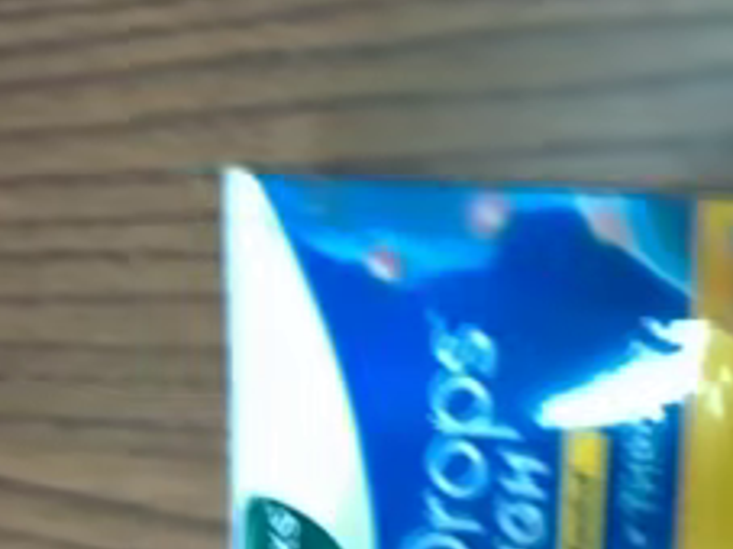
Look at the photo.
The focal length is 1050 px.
Distance of the point at <573, 101> from the lens in centimeters?
approx. 17 centimeters
Compute the depth of the point at <334, 104> in camera coordinates. [centimeters]
approx. 18 centimeters
Give me the range from the camera to the point at <566, 427>. [centimeters]
approx. 14 centimeters
I want to know how far the point at <327, 159> is from the camera. [centimeters]
approx. 18 centimeters
From the camera's point of view, is the point at <256, 498> or the point at <724, 540> farther away?
the point at <256, 498>
